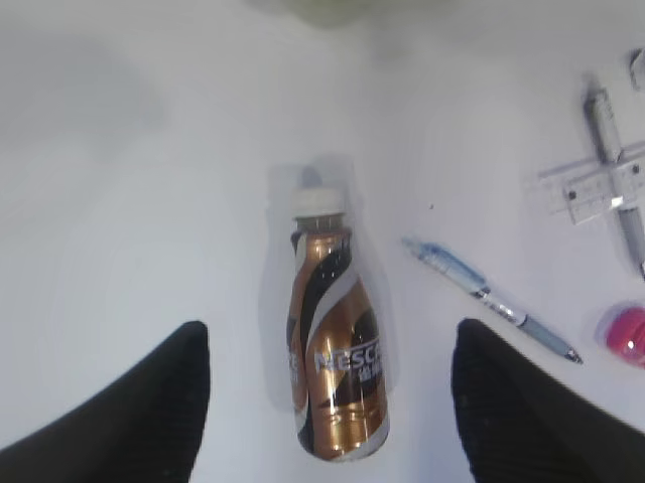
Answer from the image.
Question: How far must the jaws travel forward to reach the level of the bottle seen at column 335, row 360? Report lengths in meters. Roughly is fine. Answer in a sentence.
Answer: The along-axis distance from the fingertips to the bottle seen at column 335, row 360 works out to 0.13 meters.

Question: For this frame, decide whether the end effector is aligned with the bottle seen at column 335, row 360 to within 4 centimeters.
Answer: No.

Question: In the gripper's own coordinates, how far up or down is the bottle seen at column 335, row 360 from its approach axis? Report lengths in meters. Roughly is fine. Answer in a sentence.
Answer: The up/down offset of the bottle seen at column 335, row 360 from the tool axis, in the tool frame, is 0.10 meters down.

